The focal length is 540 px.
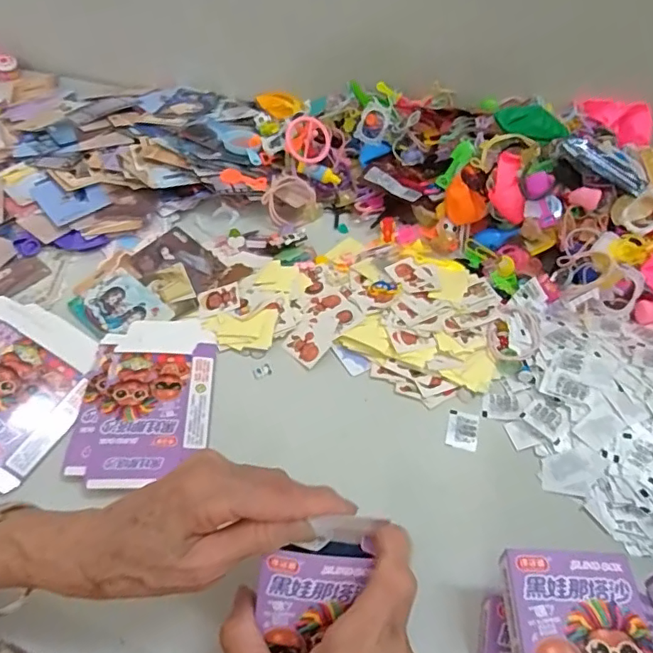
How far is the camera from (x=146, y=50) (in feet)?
2.592

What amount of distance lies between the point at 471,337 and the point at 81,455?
0.322 metres

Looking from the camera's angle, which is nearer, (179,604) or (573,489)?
(179,604)

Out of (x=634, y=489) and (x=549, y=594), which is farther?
(x=634, y=489)

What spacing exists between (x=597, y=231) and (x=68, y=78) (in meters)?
0.748

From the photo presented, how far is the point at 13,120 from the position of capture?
70.8 cm

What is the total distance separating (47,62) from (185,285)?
512 millimetres

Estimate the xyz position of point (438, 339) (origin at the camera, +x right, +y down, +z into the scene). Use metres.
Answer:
(0.095, 0.011, 0.456)

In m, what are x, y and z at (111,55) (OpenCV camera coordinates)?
(-0.314, -0.395, 0.782)

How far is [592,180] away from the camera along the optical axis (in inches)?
19.58

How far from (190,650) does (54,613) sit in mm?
92

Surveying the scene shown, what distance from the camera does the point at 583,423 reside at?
0.404 meters

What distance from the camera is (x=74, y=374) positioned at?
1.450ft

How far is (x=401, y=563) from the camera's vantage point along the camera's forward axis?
0.263m

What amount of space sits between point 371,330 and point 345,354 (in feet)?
0.103

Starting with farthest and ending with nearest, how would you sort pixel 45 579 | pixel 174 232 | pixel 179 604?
pixel 174 232 > pixel 179 604 > pixel 45 579

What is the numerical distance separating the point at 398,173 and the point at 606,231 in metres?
0.216

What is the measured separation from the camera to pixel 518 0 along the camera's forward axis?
0.604m

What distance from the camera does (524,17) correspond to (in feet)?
2.038

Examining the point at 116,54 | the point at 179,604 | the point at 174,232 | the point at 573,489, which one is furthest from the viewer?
the point at 116,54

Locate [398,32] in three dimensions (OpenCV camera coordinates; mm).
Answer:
(84, -346, 631)

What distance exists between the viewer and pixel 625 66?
0.665m

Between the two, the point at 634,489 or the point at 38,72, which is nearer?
the point at 634,489
